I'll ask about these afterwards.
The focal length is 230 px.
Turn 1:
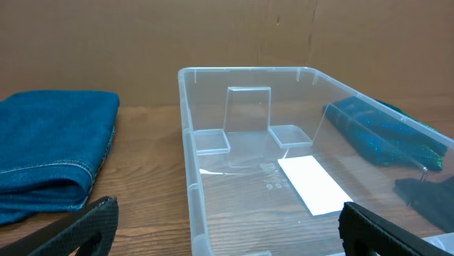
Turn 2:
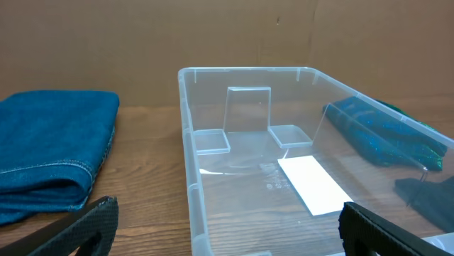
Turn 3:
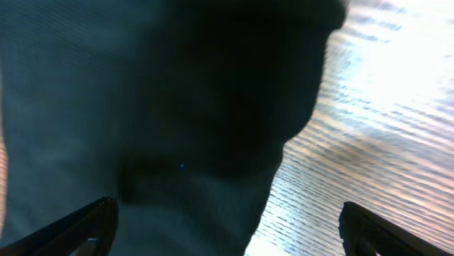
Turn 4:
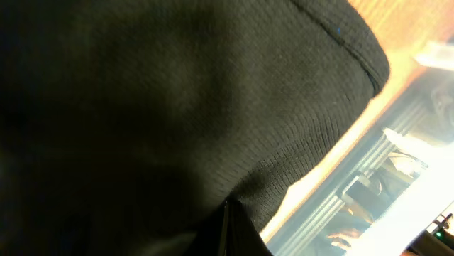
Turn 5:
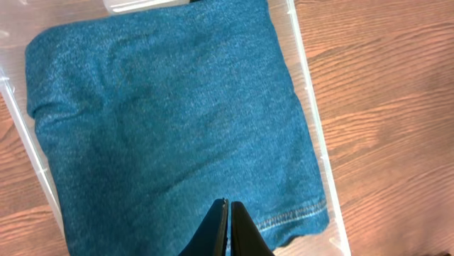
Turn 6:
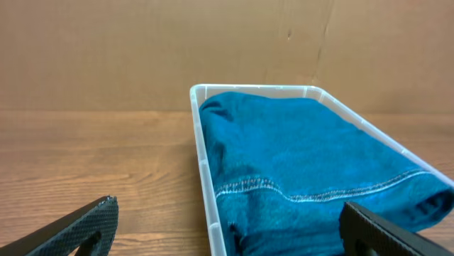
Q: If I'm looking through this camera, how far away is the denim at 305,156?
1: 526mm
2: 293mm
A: 2: 293mm
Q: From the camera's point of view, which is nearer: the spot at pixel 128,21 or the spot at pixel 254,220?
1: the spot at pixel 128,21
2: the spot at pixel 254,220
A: 2: the spot at pixel 254,220
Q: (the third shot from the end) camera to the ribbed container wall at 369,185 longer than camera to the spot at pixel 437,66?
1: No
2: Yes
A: 2: Yes
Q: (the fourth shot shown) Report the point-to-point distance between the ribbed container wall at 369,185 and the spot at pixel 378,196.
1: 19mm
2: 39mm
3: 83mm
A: 2: 39mm
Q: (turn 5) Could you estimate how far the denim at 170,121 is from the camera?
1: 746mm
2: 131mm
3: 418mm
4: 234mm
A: 4: 234mm
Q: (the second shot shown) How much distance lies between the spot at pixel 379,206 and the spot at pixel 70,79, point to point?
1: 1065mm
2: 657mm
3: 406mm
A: 2: 657mm
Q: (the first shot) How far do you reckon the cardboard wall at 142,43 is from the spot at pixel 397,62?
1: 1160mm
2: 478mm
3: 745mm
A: 3: 745mm
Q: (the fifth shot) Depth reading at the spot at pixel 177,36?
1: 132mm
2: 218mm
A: 2: 218mm
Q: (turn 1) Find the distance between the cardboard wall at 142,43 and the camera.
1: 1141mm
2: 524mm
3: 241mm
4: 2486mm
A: 2: 524mm
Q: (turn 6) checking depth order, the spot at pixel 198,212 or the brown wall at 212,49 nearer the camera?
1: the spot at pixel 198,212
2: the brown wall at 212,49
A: 1: the spot at pixel 198,212
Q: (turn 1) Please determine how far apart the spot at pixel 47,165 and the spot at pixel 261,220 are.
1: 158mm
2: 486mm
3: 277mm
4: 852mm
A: 3: 277mm
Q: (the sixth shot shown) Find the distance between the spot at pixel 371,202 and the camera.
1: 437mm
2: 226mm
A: 2: 226mm
